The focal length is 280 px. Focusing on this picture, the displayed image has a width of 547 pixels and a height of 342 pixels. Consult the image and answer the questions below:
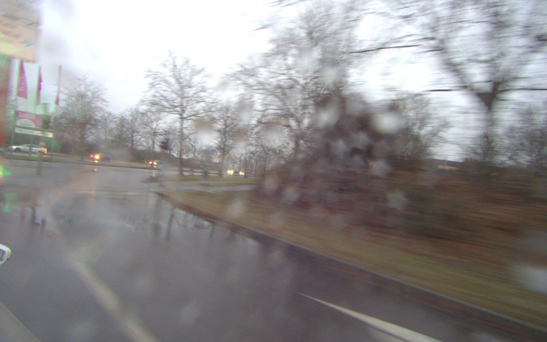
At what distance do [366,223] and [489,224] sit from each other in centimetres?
295

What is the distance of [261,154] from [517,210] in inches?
2322

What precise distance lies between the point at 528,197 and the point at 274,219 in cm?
731

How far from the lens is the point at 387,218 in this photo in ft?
26.8

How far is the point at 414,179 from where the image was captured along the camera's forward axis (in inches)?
401

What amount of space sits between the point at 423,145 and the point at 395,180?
2304 mm

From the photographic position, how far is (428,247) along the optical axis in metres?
6.72

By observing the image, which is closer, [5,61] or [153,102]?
[5,61]

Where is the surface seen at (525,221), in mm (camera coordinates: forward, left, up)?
(6678, -5949, -980)

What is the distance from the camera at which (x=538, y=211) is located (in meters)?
7.38

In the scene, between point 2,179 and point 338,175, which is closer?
point 2,179

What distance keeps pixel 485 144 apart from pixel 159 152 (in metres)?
23.9

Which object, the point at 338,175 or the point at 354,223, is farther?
the point at 338,175

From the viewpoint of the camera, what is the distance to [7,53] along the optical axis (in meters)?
9.03

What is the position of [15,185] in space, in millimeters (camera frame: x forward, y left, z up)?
(8114, 7480, -176)

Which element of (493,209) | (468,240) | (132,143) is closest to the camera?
(468,240)

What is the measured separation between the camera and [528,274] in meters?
5.42

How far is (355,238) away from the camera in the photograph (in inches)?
292

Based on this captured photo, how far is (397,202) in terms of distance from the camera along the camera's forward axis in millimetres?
8672

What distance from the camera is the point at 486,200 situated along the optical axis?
27.1 feet

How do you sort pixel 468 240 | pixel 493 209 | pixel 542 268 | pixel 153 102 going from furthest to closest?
pixel 153 102 → pixel 493 209 → pixel 468 240 → pixel 542 268

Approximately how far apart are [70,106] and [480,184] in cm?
1433

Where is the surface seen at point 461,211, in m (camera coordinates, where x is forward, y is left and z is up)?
(7.11, -4.74, -0.80)
